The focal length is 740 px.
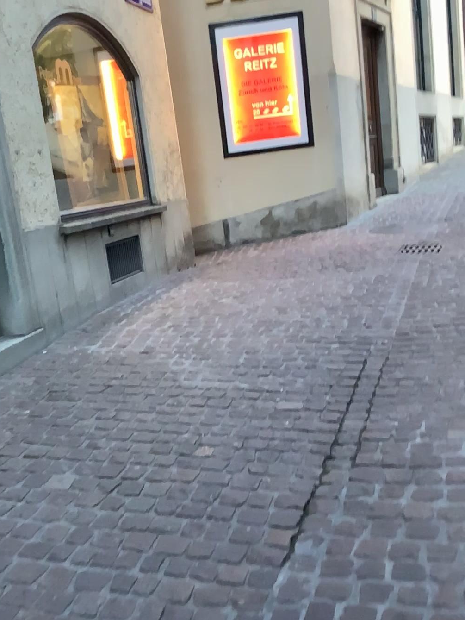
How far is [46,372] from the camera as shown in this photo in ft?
13.3

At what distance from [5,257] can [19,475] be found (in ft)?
6.23

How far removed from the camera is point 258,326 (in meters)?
4.68

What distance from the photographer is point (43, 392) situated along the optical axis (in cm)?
372

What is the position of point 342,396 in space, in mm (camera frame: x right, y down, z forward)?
(512, 402, 3441)

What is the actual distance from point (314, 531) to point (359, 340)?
205 centimetres

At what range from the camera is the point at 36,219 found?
469 centimetres

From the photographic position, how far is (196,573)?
2.14 m

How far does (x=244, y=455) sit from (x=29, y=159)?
2.67 metres

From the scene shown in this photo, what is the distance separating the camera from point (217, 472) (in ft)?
9.02

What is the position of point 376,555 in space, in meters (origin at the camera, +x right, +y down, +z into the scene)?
(0.42, 0.72, 2.14)

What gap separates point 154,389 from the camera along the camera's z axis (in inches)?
145

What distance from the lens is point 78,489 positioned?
2664mm

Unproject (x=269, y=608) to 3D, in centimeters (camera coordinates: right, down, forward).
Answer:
(10, 80, 197)

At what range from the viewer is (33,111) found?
15.4 ft
